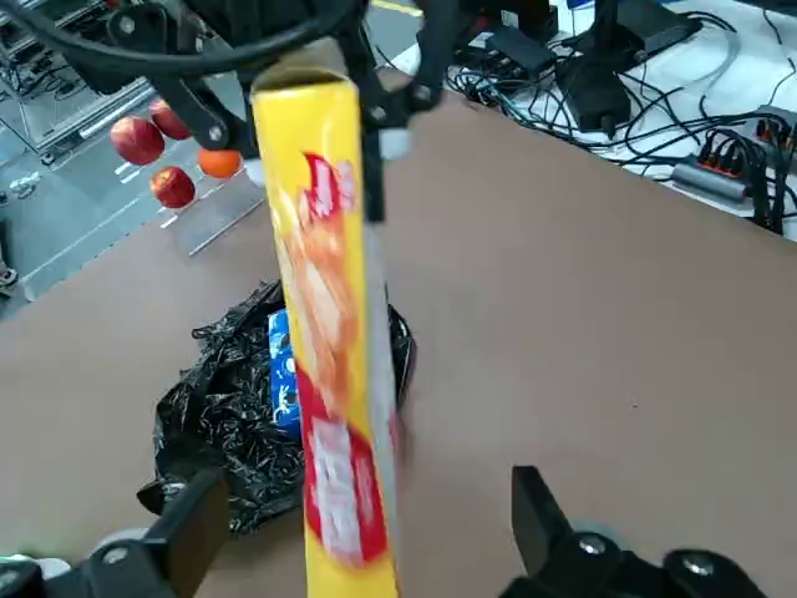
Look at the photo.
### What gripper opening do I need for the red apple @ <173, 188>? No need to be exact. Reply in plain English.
Around 7 centimeters, I'd say.

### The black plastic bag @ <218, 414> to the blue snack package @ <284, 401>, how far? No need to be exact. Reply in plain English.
Somewhere around 15 centimeters.

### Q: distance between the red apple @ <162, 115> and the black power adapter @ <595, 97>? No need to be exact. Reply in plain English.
Approximately 74 centimeters.

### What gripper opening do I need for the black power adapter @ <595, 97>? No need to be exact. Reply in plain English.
Around 9 centimeters across.

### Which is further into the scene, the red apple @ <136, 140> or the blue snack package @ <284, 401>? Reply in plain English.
It's the red apple.

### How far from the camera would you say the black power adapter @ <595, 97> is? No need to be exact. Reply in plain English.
The camera is 80 centimeters from the black power adapter @ <595, 97>.

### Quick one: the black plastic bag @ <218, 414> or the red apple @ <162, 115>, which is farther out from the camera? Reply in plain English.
The red apple is farther.

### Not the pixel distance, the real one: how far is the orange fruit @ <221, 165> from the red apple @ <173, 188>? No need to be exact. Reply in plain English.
roughly 9 centimeters

